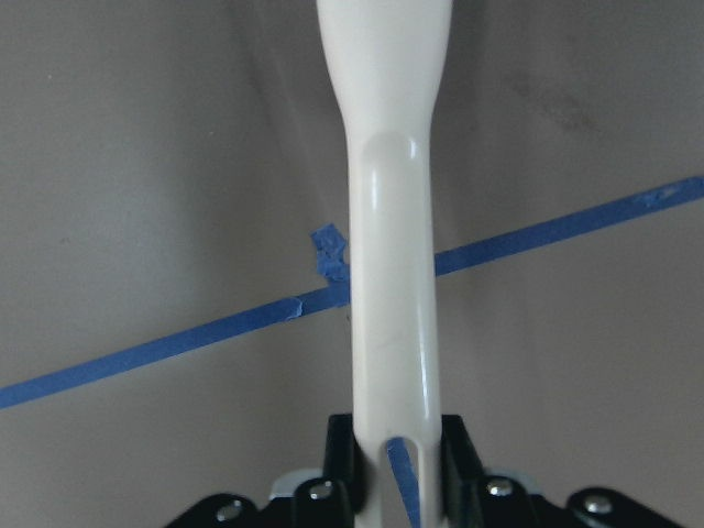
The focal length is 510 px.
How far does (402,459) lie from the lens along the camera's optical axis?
24.6 centimetres

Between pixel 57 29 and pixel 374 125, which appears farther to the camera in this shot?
pixel 57 29

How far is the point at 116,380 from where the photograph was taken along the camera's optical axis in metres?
0.237

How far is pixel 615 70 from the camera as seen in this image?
0.197 metres

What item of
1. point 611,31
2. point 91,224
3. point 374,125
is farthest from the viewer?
point 91,224

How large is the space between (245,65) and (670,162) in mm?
174

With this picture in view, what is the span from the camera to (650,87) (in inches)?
7.81

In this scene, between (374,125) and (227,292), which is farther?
(227,292)

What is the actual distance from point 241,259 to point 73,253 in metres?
0.073

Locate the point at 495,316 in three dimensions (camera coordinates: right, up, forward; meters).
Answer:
(0.062, -0.022, 0.226)

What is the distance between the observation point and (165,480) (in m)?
0.253

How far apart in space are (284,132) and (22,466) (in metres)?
0.211

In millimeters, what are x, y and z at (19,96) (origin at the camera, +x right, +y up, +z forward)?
(-134, 68, 202)

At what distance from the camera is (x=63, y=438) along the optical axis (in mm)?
247

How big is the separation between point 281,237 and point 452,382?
0.103m

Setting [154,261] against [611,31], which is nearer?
[611,31]

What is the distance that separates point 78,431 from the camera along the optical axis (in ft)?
0.806

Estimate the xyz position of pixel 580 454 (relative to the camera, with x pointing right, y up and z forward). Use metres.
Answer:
(0.109, -0.091, 0.246)

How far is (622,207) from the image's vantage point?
0.212 meters

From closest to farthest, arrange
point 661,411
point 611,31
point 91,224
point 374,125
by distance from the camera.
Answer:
1. point 374,125
2. point 611,31
3. point 91,224
4. point 661,411

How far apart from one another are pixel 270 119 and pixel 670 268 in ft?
0.592

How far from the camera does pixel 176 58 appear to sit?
197 millimetres

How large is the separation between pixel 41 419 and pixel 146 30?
18.5 cm
